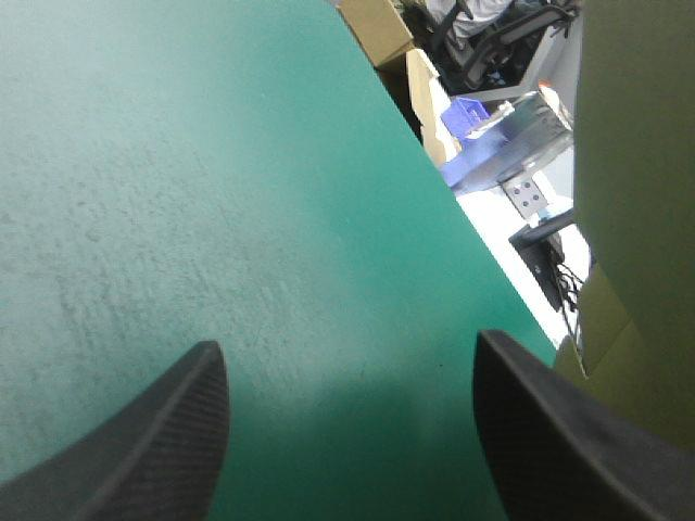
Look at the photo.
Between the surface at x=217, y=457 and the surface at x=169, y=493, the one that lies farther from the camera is the surface at x=217, y=457.
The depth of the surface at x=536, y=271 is one hundred thirty-three centimetres.
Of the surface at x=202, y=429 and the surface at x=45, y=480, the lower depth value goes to the surface at x=45, y=480.
